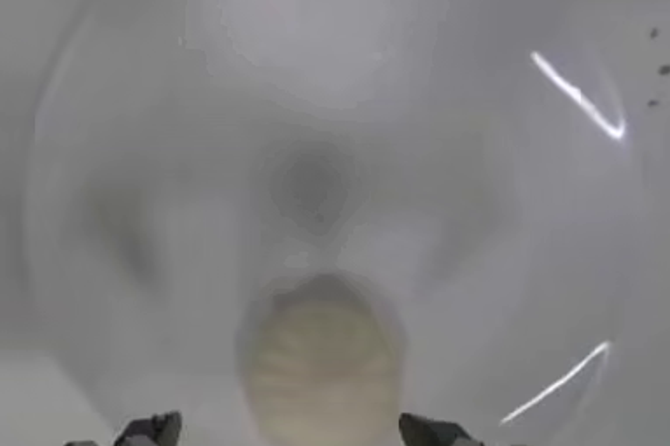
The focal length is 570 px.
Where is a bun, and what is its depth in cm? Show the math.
Pixel: (317, 368)
Opposite edges: (267, 311), (375, 435)
Span in pixels = √((375 - 267)² + (435 - 311)²) = 164 px
True span ≈ 9.1 cm
Depth = focal length × true span / span in pixels = 570 × 9.1 / 164 = 31.6 cm
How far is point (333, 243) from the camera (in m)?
0.312
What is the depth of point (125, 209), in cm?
29.7
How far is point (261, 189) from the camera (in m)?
0.307
